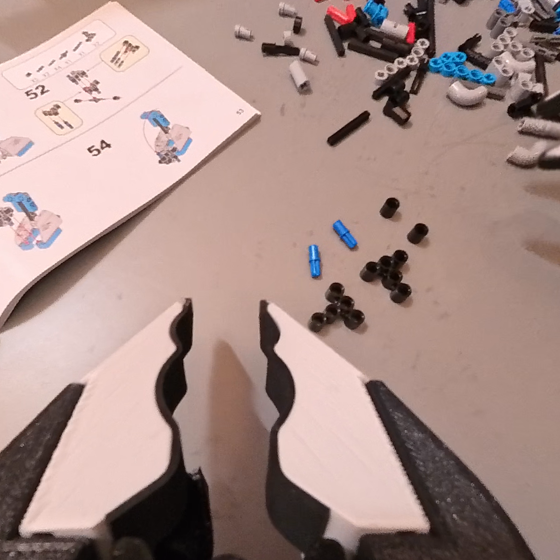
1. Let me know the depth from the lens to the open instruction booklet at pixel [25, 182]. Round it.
7 inches
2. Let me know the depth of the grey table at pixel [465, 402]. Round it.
7 inches
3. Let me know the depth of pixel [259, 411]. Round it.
6 inches
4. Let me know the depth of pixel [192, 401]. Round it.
6 inches
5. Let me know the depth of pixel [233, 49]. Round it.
10 inches
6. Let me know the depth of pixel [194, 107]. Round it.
9 inches
